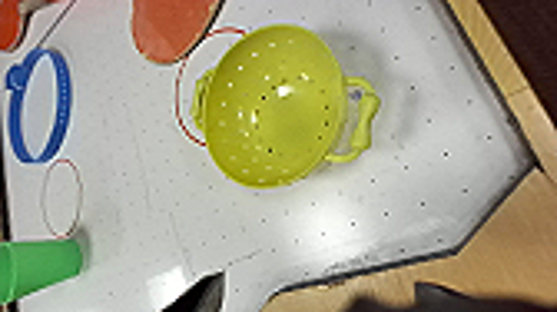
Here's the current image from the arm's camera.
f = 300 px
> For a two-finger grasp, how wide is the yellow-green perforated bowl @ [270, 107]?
11.9 centimetres
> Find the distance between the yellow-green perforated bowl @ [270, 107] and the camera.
26.6 centimetres
